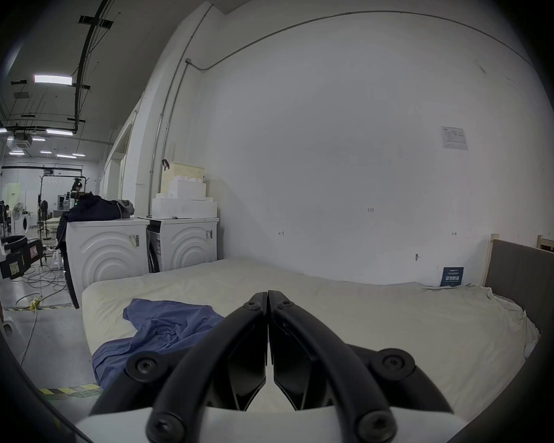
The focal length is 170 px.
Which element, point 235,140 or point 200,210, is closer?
point 200,210

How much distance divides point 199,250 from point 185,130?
164.5 centimetres

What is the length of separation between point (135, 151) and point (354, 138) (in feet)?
7.626

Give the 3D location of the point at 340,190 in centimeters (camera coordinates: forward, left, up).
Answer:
(111.5, -43.1, 21.0)

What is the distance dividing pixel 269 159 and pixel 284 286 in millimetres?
985

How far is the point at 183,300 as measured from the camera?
0.658m

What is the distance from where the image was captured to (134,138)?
1626mm

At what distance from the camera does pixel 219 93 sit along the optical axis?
1.706 meters

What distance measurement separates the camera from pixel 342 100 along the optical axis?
41.18 inches

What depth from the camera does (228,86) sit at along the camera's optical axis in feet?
5.353

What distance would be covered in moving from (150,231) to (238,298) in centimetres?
84.3

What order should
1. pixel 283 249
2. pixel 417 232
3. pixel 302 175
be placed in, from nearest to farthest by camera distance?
pixel 417 232, pixel 302 175, pixel 283 249

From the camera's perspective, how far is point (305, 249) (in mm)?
1247

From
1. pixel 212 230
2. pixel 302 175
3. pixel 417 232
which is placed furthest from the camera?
pixel 212 230

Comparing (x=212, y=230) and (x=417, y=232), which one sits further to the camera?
(x=212, y=230)

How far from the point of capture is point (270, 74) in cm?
133.8

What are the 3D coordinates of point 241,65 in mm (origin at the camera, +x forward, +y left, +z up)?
(1536, 417, 1900)

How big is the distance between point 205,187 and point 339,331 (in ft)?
4.757

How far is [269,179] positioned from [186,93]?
6.206 ft

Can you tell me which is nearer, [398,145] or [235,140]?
[398,145]

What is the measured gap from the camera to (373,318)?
571 millimetres

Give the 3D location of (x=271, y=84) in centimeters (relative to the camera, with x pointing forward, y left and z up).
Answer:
(133.9, 4.2, 131.0)

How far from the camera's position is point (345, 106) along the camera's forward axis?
3.420ft
